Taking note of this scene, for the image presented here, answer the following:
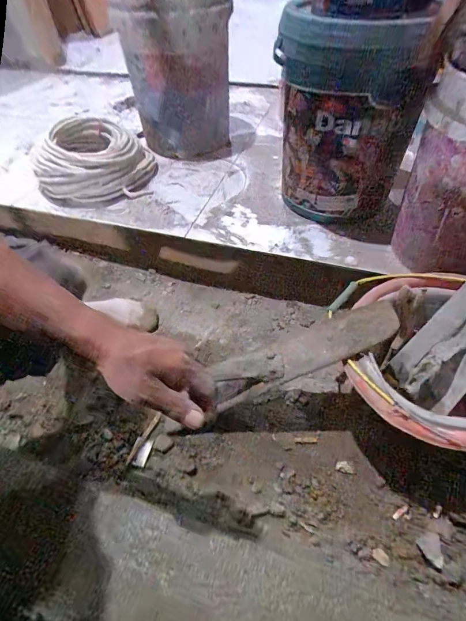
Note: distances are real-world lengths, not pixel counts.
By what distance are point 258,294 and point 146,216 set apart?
1.156 ft

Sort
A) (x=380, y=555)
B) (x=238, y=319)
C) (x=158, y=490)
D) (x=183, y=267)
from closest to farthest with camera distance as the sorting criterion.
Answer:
(x=380, y=555) → (x=158, y=490) → (x=238, y=319) → (x=183, y=267)

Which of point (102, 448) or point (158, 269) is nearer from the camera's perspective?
point (102, 448)

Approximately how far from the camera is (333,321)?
0.590 m

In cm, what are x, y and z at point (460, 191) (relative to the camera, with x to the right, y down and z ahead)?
(37.6, -19.7, 57.5)

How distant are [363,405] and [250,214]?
1.706 ft

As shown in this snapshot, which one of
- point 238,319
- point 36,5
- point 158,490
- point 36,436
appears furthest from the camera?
point 36,5

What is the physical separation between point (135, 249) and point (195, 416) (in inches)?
27.33

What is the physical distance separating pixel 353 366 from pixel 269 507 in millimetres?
269

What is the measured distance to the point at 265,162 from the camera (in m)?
1.083

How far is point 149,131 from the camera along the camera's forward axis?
1138mm

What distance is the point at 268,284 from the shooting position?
869mm

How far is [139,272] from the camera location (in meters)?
0.938

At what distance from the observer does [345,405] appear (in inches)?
27.12

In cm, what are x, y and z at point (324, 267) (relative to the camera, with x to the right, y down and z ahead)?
(20.2, -9.6, 76.3)

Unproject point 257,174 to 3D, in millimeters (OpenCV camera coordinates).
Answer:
(73, -405, 1036)

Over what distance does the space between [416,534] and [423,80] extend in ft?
2.411

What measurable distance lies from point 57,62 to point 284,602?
2295 mm

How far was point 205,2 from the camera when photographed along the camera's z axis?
32.80 inches

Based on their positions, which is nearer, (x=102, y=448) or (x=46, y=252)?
(x=102, y=448)

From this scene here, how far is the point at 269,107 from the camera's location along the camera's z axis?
53.06 inches

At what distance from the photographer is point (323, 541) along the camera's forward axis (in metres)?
0.531

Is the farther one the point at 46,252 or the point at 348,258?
the point at 46,252
